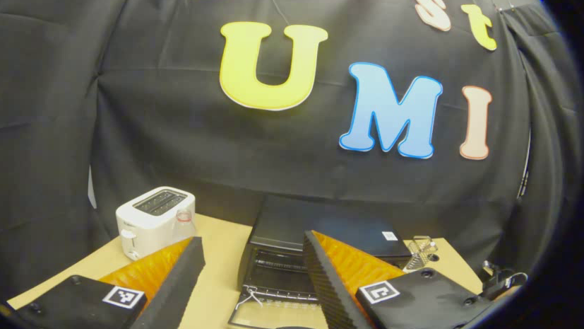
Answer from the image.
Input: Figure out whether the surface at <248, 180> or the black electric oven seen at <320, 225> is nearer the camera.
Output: the black electric oven seen at <320, 225>
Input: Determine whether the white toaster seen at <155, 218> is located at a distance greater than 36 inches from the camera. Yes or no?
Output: no
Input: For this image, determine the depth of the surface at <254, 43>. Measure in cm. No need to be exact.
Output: around 63 centimeters
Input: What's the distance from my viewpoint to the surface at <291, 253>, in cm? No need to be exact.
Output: around 39 centimeters
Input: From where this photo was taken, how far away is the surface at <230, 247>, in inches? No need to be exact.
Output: around 25 inches
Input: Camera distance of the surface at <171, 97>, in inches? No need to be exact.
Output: around 26 inches
